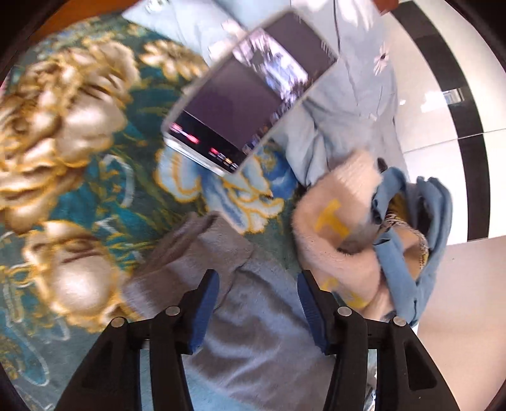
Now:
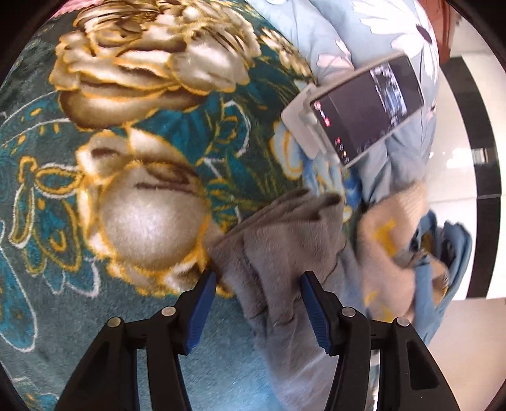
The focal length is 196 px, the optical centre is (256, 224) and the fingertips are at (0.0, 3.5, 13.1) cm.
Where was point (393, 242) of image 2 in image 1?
[343, 222]
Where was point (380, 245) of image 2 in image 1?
[318, 233]
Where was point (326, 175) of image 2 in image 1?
[236, 177]
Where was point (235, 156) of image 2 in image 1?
[122, 208]
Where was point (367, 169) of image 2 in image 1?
[290, 153]
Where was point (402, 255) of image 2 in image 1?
[360, 232]
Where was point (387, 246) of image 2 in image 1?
[336, 228]
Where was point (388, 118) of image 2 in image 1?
[279, 97]
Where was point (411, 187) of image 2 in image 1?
[350, 158]
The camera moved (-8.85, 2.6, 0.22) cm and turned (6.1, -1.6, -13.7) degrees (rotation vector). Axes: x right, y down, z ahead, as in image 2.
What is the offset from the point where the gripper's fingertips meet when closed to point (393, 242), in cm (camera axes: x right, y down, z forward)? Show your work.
In image 1: (343, 222)
Lens distortion: too large to triangulate
Estimated depth ≈ 24.3 cm
Right of the camera ≈ 20.8 cm
Down from the camera ≈ 2.6 cm
Offset = (right, down, depth) - fingertips = (20.8, 2.6, 24.3) - (0.0, 3.5, 13.1) = (20.8, -0.9, 11.2) cm
If I closed now, would that point be between the fingertips? no
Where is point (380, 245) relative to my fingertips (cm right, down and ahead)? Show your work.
In image 1: (318, 233)
Lens distortion: too large to triangulate
Estimated depth ≈ 22.0 cm
Right of the camera ≈ 16.4 cm
Down from the camera ≈ 2.7 cm
Offset = (right, down, depth) - fingertips = (16.4, 2.7, 22.0) - (0.0, 3.5, 13.1) = (16.4, -0.8, 8.9) cm
If I closed now, would that point be between the fingertips? no
